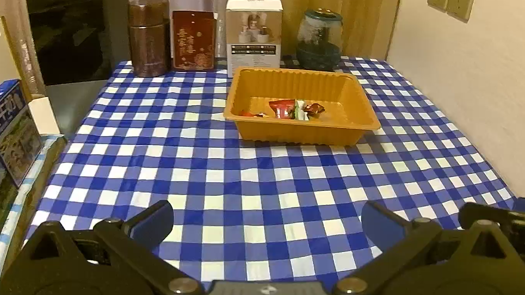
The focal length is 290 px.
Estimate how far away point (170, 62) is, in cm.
74.2
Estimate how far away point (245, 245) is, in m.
0.352
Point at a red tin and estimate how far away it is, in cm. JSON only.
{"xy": [193, 40], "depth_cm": 69.4}
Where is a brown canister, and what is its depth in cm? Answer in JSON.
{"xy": [149, 37], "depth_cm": 65.0}
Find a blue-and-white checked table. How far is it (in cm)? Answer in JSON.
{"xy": [237, 182], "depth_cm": 44.5}
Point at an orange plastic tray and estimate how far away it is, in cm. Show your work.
Pixel: (357, 136)
Edges: (226, 102), (373, 111)
Apparent span = √((373 - 226)² + (111 - 102)²) = 147 px
Physical span ≈ 27.8 cm
Depth = focal length × physical span / apparent span = 290 × 27.8 / 147 = 54.8 cm
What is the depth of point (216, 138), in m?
0.532
